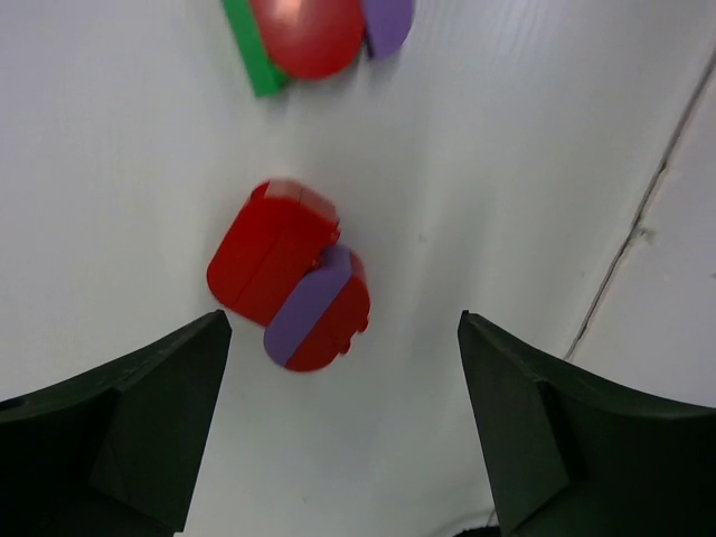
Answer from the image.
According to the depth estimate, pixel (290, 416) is 10.9 in from the camera.
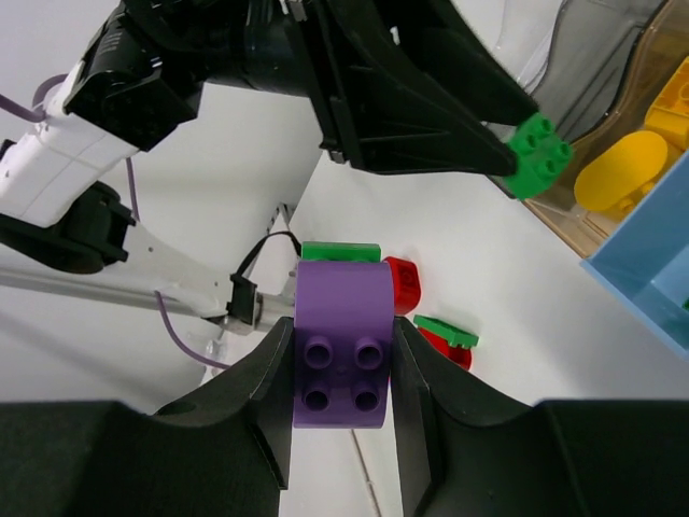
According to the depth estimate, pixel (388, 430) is 19.1 in from the camera.
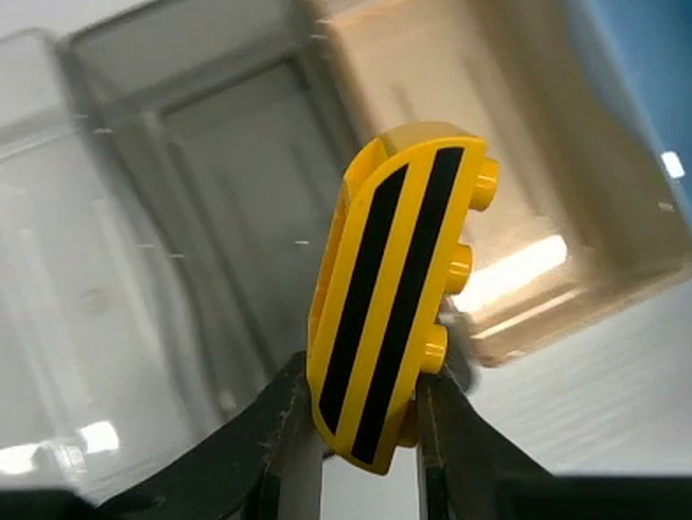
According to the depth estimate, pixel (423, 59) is 11.5 in from the camera.
